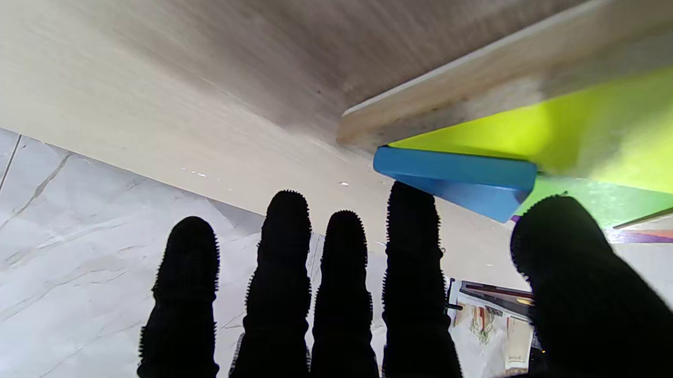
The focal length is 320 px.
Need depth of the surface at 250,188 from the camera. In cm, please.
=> 27.4 centimetres
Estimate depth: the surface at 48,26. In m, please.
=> 0.100 metres
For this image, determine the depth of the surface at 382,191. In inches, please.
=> 8.1 inches
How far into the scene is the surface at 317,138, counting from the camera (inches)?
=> 5.7 inches
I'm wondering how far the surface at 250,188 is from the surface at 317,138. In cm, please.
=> 14.7 centimetres
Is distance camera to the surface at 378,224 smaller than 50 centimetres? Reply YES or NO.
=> YES
